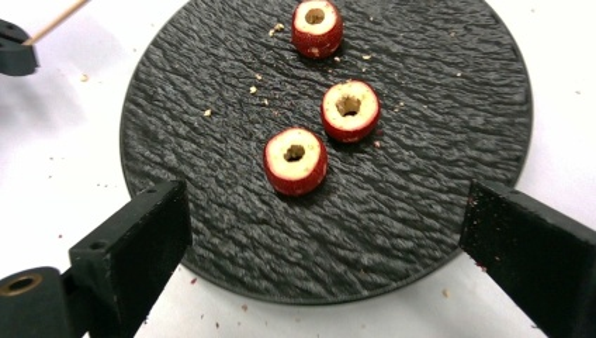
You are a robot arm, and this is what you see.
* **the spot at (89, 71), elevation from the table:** 0 millimeters
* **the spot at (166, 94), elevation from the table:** 17 millimeters
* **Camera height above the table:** 153 millimeters
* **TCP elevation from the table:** 45 millimeters
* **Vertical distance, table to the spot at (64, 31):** 0 millimeters
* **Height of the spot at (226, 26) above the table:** 15 millimeters
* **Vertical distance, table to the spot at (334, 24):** 29 millimeters
